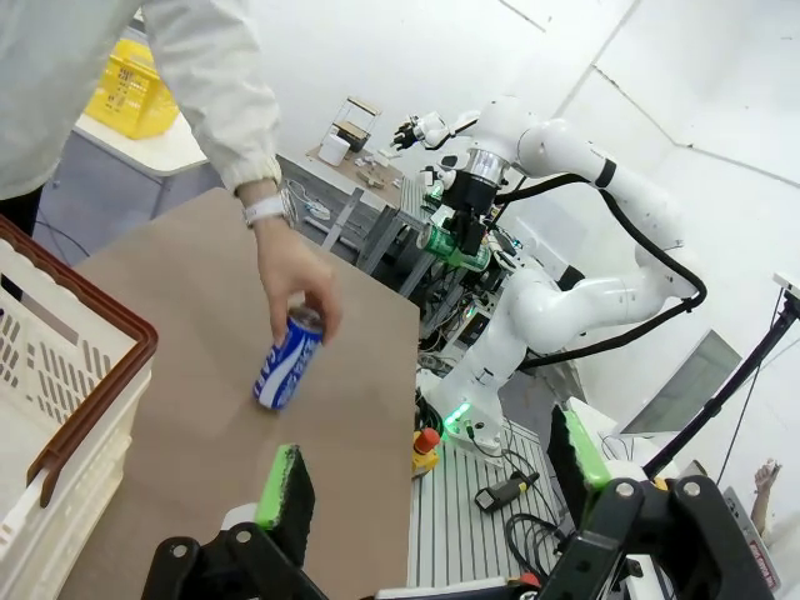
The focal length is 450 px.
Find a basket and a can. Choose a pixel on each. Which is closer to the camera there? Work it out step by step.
Basket: pixel (76, 350), depth ≈ 29.9 cm
Can: pixel (288, 361), depth ≈ 53.2 cm
Comparison: 29.9 < 53.2
Closer: basket
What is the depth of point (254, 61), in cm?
45.1
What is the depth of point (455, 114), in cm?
336.7
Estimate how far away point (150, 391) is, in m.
0.483
